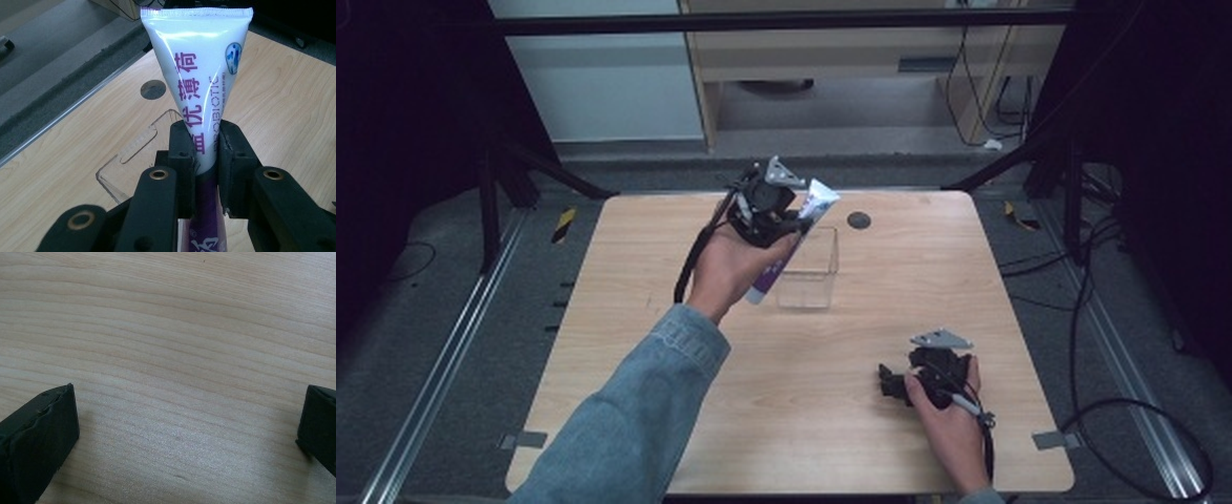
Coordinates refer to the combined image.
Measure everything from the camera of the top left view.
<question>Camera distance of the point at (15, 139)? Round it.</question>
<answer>~122 centimeters</answer>
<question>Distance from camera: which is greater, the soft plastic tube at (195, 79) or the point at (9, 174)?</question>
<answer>the point at (9, 174)</answer>
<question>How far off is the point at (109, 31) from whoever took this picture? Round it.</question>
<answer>~158 centimeters</answer>
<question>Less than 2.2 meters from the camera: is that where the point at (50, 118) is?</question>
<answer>yes</answer>
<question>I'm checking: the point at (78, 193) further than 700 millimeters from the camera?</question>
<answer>no</answer>
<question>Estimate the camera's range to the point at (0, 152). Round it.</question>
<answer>~118 centimeters</answer>
